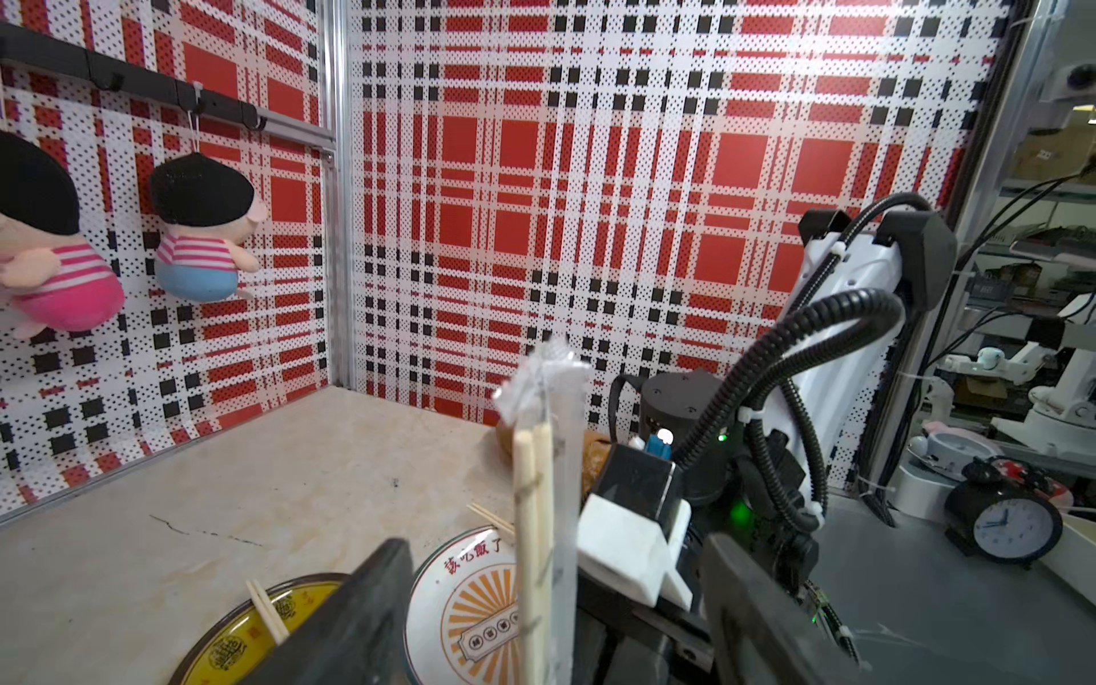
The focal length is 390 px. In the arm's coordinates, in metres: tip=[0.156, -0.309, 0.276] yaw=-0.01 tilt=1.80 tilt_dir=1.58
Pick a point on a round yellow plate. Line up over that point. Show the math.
Round yellow plate: at (230, 650)
Where the gripper would land: (552, 571)
Offset right in the image ≈ -0.239 m
Offset up in the image ≈ 0.166 m (measured in the arm's xy plane; from this camera angle, the point appears below the landing spot)
Image right, in the arm's axes = (cos(yaw), sin(yaw)) = (cos(-0.01), sin(-0.01)) = (1.000, -0.010)
Image up, in the arm's axes = (-sin(yaw), cos(yaw)) = (0.010, 1.000)
Move = offset right × image right + offset up × image up = -0.239 × (1.000, -0.010) + 0.166 × (0.010, 1.000) = (-0.237, 0.168) m
Target = tip + move = (0.156, -0.309) + (-0.237, 0.168) = (-0.081, -0.141) m
Length of the move = √((-0.237)² + 0.168²) = 0.291 m
Lined up to begin with (within 0.02 m)? 0.291 ≥ 0.02, so no
